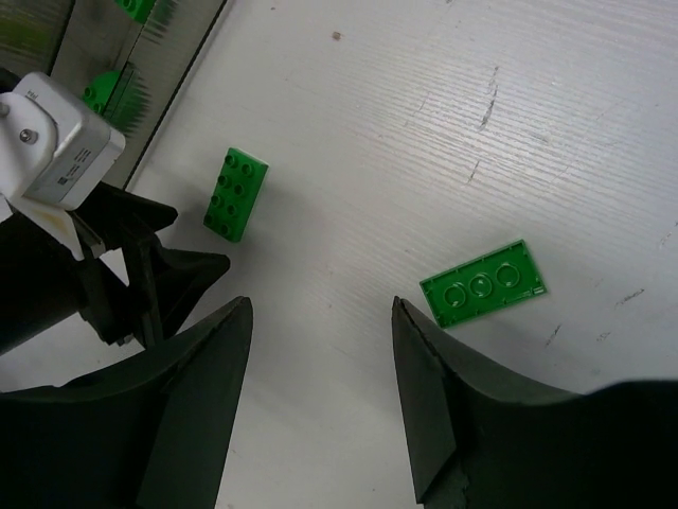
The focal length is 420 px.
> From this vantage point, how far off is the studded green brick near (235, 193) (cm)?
about 30.3 cm
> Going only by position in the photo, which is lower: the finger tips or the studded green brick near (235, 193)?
the finger tips
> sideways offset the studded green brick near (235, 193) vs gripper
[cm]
left 7.1 cm
